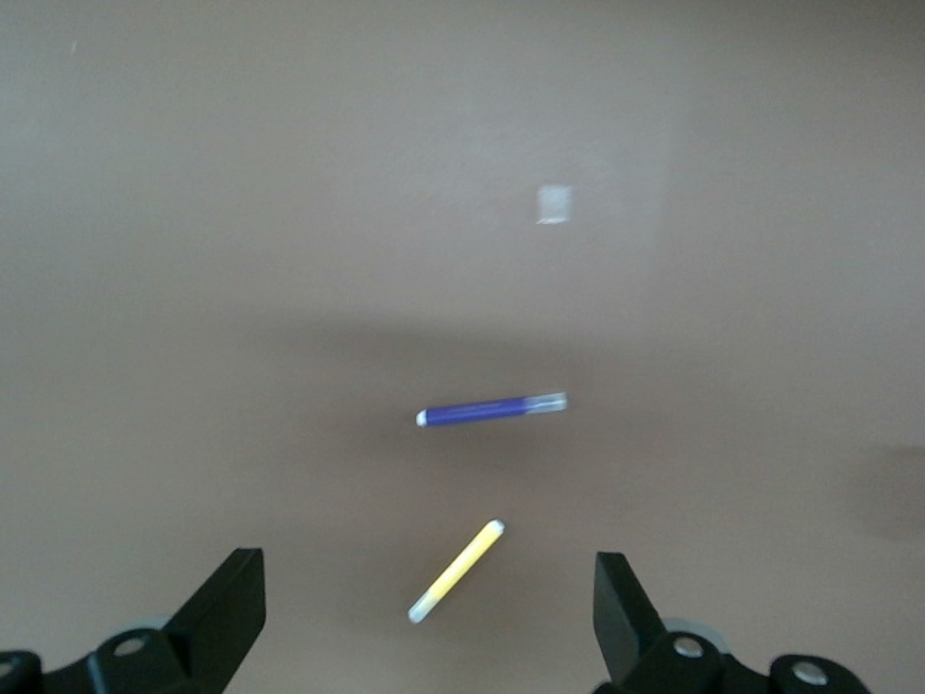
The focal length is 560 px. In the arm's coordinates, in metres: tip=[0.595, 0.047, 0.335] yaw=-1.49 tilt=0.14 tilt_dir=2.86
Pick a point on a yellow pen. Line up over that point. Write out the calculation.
Yellow pen: pixel (454, 568)
Where the gripper would land: (474, 339)
Gap right in the picture ≈ -0.023 m
Gap up in the picture ≈ -0.220 m
Picture right, in the arm's axes = (cos(yaw), sin(yaw)) = (cos(-1.49), sin(-1.49)) = (0.081, -0.997)
Picture up, in the arm's axes = (-sin(yaw), cos(yaw)) = (0.997, 0.081)
Move = gap right · picture right + gap up · picture up = -0.023 · (0.081, -0.997) + (-0.220) · (0.997, 0.081) = (-0.221, 0.005) m
New position = tip + move = (0.595, 0.047) + (-0.221, 0.005) = (0.374, 0.052) m
Distance to move = √((-0.221)² + 0.005²) = 0.221 m
Lined up already (within 0.02 m)? 0.221 ≥ 0.02, so no
